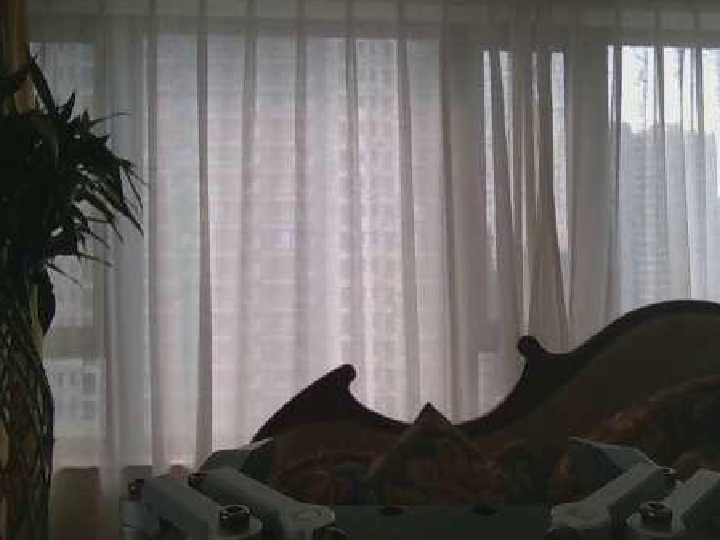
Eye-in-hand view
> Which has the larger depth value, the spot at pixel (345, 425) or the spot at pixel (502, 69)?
spot at pixel (502, 69)
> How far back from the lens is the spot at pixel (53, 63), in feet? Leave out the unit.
8.2
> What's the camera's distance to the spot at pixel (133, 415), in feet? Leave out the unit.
7.9
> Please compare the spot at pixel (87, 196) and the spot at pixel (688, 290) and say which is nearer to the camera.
spot at pixel (87, 196)
